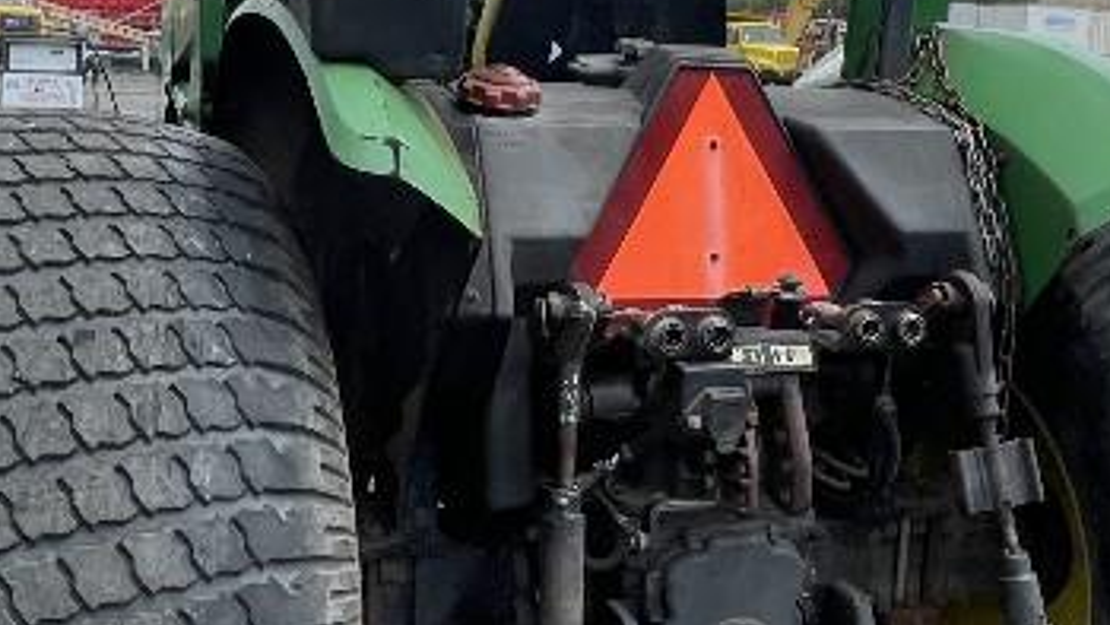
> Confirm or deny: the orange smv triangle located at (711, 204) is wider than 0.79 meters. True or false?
False.
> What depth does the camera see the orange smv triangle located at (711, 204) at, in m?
2.52 meters.
